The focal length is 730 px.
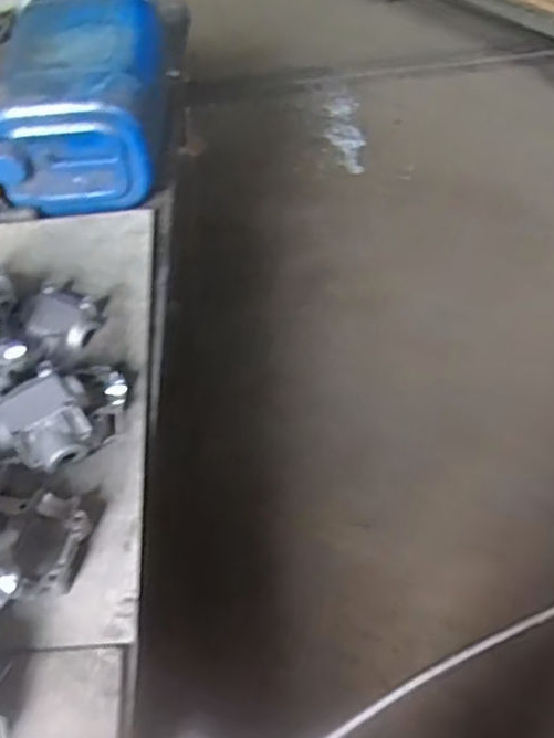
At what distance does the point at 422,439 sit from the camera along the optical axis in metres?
1.774

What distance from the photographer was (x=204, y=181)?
199.0cm

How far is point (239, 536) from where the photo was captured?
4.706 feet

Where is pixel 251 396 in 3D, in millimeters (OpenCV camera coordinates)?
(-60, 64, 1703)

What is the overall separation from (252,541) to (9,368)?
24.49 inches

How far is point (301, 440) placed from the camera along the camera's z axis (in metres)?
1.667

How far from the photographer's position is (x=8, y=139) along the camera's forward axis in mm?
1233

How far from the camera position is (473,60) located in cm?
245.0

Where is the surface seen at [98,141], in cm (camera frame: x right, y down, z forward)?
(-30.7, -39.2, 124.3)

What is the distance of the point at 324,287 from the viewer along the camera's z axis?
180.9cm

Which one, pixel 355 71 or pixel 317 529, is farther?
pixel 355 71

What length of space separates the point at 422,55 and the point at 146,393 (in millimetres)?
1893

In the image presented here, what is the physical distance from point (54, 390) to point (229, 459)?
2.102 feet

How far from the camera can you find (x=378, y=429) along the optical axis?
1.770 m

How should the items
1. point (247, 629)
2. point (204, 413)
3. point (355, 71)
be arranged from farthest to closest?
1. point (355, 71)
2. point (204, 413)
3. point (247, 629)

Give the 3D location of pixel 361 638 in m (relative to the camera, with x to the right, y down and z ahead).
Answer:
(0.152, 0.492, 1.337)

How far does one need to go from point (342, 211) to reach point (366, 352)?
0.420 m

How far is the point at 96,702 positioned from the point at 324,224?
140.4 cm

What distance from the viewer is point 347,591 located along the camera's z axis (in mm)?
1379

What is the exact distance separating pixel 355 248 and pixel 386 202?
214mm

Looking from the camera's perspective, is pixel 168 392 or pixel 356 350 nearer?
pixel 168 392

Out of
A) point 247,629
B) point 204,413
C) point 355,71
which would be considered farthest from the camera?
point 355,71

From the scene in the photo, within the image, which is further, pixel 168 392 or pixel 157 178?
pixel 168 392
